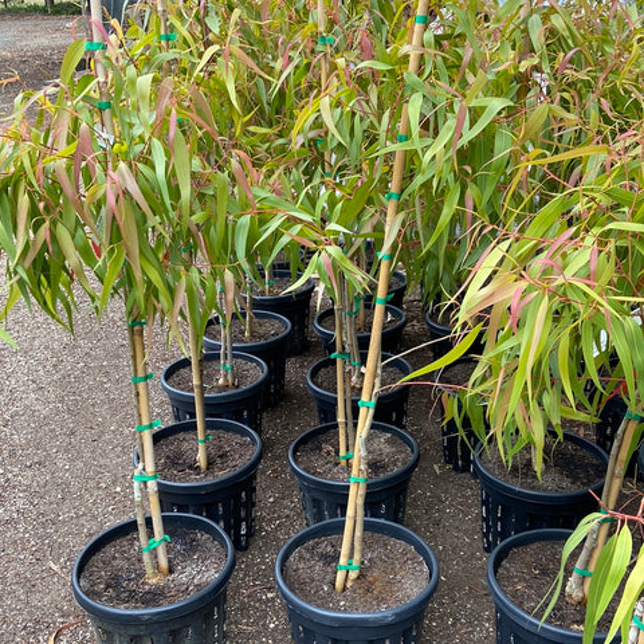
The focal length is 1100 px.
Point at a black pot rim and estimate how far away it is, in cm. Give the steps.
Location: (352, 617)
Endpoints: (275, 572), (438, 576)
Apparent span = sqrt((438 - 275)**2 + (576 - 572)**2) = 163 px
Physical span ~ 33.2 cm
Distance = focal length * physical span / apparent span = 1100 * 33.2 / 163 = 224.0 cm
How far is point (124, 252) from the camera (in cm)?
199.4
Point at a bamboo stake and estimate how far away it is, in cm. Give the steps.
Location: (149, 450)
Endpoints: (136, 324), (163, 576)
Apparent span = sqrt((163 - 136)**2 + (576 - 324)**2) = 253 px
Physical span ~ 53.1 cm
Distance = focal length * physical span / apparent span = 1100 * 53.1 / 253 = 230.9 cm
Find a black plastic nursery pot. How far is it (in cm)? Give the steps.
Location: (533, 502)
Endpoints: (482, 517), (603, 479)
Apparent span = sqrt((603 - 482)**2 + (517 - 479)**2) = 127 px
Physical span ~ 29.9 cm
Distance = focal length * physical span / apparent span = 1100 * 29.9 / 127 = 259.0 cm
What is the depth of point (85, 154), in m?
1.904
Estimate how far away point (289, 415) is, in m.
3.459
